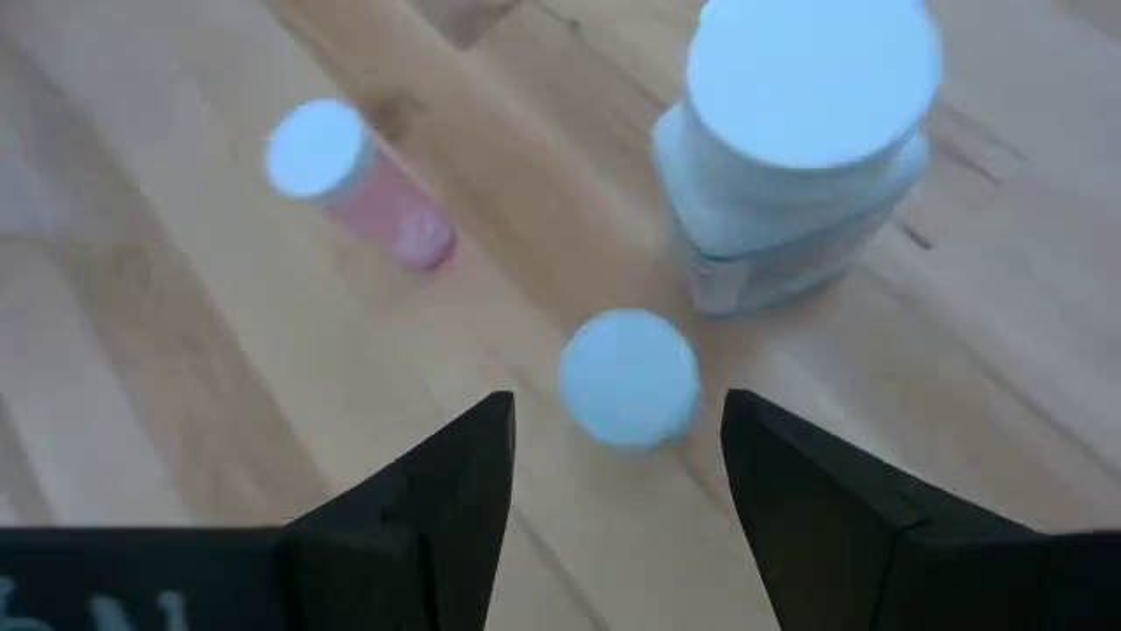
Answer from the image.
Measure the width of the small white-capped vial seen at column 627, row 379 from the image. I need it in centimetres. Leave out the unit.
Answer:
2.7
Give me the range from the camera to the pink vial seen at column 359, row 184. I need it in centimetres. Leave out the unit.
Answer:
13.9
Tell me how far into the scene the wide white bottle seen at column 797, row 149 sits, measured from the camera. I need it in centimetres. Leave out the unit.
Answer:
9.0
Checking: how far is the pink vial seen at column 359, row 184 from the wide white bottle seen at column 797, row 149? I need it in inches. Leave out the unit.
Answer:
3.9
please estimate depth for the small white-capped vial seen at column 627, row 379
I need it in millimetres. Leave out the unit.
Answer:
109
